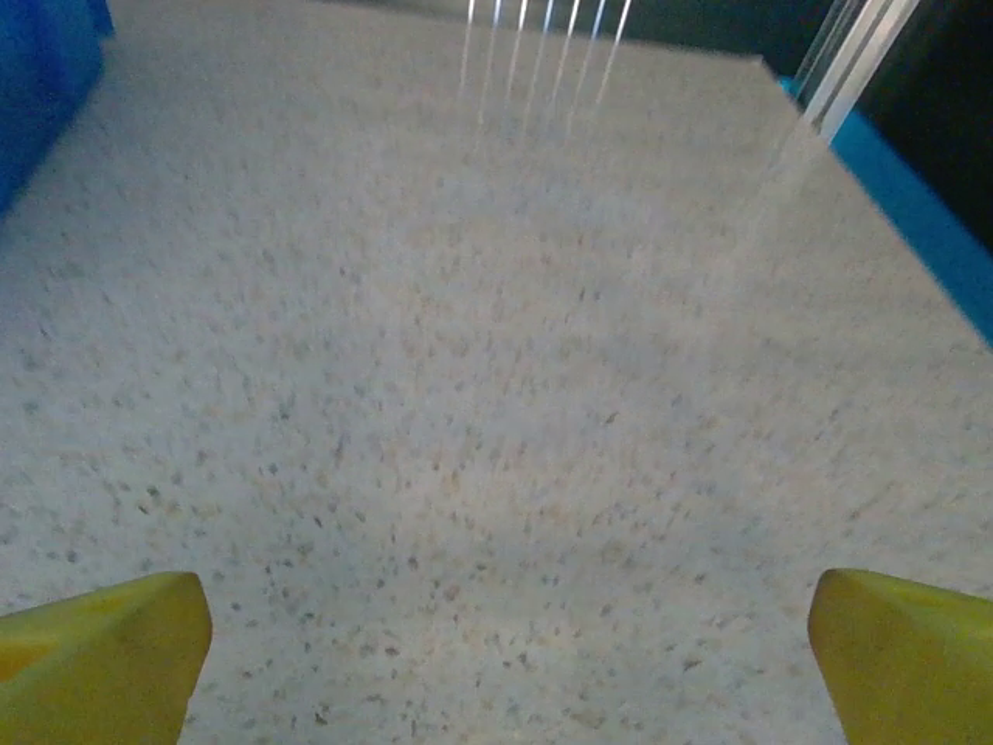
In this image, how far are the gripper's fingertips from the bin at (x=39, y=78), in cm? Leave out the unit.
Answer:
29.1
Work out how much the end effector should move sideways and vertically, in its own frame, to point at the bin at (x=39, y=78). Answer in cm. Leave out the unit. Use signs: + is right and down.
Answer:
(-19.1, -7.3)
